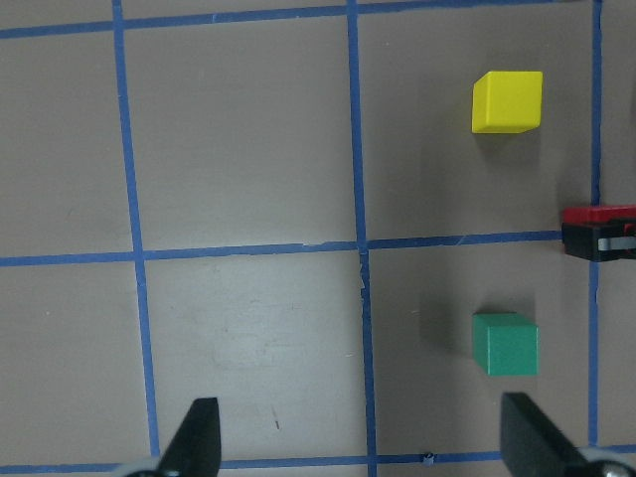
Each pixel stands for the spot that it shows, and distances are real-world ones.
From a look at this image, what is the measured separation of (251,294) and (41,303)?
23.0 cm

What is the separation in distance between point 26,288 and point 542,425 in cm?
53.4

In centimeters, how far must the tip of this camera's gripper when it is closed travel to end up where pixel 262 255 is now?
33.9

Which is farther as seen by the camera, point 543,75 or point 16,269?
point 16,269

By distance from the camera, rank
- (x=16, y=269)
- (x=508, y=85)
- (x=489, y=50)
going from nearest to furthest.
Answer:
(x=508, y=85) < (x=489, y=50) < (x=16, y=269)

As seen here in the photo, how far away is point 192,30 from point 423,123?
25.4 cm

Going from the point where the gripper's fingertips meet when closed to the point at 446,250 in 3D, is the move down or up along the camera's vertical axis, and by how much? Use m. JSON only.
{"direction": "up", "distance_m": 0.046}

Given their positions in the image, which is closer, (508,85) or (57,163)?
(508,85)

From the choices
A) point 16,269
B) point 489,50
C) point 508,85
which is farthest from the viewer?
point 16,269

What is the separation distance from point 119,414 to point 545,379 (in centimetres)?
46.5

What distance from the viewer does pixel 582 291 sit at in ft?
1.59

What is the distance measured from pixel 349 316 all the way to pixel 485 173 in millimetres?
206

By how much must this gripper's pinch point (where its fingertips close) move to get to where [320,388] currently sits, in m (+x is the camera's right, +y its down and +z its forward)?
(-0.013, 0.103, 0.341)

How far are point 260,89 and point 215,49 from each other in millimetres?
62

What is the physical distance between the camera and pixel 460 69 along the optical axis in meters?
0.47

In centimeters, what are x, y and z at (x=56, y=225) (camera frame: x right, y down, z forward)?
(-28.2, -1.6, 49.1)

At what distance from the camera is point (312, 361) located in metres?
0.50

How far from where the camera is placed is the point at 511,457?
0.14 metres

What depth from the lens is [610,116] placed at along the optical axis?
0.47m

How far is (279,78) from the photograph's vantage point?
0.47 m

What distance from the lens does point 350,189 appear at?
1.575 ft

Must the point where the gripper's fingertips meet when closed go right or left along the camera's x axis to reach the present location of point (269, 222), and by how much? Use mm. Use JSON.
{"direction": "left", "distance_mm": 66}

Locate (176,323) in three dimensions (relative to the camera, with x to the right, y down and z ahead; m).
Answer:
(-0.156, 0.090, 0.498)

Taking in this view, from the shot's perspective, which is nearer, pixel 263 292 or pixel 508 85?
pixel 508 85

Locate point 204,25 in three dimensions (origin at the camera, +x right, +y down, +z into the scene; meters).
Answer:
(-0.118, -0.218, 0.468)

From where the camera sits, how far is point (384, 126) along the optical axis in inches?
18.61

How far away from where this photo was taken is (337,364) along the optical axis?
498 mm
